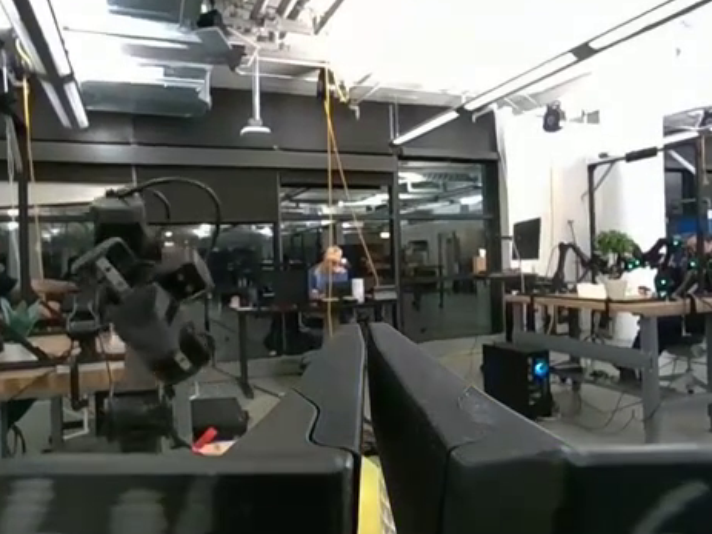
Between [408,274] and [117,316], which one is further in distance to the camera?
[408,274]

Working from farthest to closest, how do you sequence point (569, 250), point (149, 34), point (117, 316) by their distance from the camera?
point (569, 250), point (149, 34), point (117, 316)

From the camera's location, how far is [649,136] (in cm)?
507.7

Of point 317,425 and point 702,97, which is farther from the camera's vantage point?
point 702,97

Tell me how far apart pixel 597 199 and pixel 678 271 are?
1189 millimetres

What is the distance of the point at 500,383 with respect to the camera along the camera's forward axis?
365.2cm

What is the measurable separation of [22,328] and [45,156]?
3238 millimetres

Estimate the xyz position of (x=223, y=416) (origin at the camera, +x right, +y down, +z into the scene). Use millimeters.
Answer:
(-598, 672, 2228)

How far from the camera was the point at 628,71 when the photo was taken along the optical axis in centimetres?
501.9

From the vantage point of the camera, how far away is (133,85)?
4215mm

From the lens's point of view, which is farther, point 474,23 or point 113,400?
point 474,23

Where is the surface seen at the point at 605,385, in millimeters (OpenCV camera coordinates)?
(1667, 795, 3461)

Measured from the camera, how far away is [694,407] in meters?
3.473

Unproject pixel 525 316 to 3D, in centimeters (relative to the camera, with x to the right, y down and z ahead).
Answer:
(133.3, 38.9, 406.3)

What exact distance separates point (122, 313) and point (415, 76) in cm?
497.7

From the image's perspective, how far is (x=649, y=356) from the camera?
305.7 cm

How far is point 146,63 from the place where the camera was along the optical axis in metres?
3.954

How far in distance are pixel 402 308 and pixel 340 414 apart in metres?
5.489

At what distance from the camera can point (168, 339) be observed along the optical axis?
1.683ft

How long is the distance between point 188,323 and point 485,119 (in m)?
6.058

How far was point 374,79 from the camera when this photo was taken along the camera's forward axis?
497.7 centimetres

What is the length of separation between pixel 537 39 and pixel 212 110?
120.18 inches

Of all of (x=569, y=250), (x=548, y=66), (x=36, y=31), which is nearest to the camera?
(x=36, y=31)
